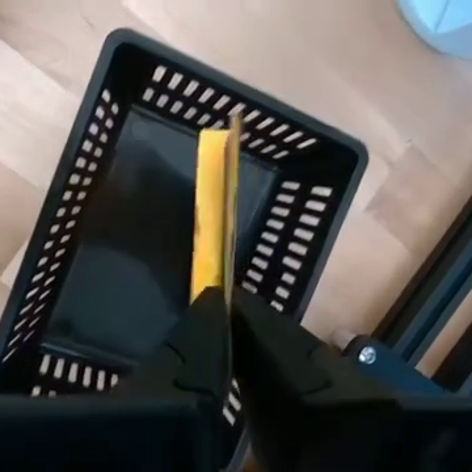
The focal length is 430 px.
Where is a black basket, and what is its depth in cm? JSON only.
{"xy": [101, 290], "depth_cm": 21.7}
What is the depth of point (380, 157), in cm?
23.9
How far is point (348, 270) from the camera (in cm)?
24.5
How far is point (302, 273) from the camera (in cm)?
18.6
